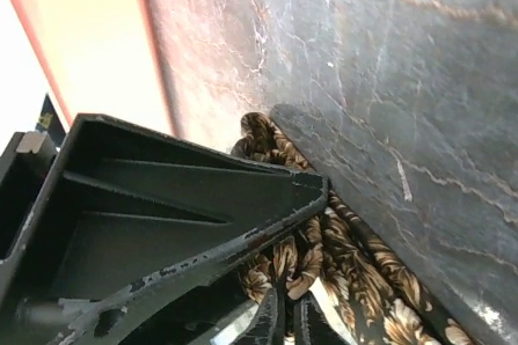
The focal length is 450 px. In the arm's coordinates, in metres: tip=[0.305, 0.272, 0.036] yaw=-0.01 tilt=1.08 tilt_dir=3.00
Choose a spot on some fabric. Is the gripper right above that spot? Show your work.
Fabric: pixel (401, 328)
Spot straight below the gripper: (329, 283)
Gap right in the picture: about 0.033 m
Gap up in the picture: about 0.011 m, after correcting for the viewing angle (in raw pixels, the point is below the landing spot)
Picture right, in the arm's axes = (cos(yaw), sin(yaw)) = (cos(-0.01), sin(-0.01)) = (1.000, -0.010)
Picture up, in the arm's axes = (-sin(yaw), cos(yaw)) = (0.010, 1.000)
Move = gap right * picture right + gap up * picture up = 0.033 * (1.000, -0.010) + 0.011 * (0.010, 1.000) = (0.033, 0.011) m
New position = tip + move = (0.305, 0.272) + (0.033, 0.011) = (0.338, 0.283) m
Distance to move = sqrt(0.033^2 + 0.011^2) = 0.035 m
Lined up (within 0.02 m)? 0.035 >= 0.02, so no
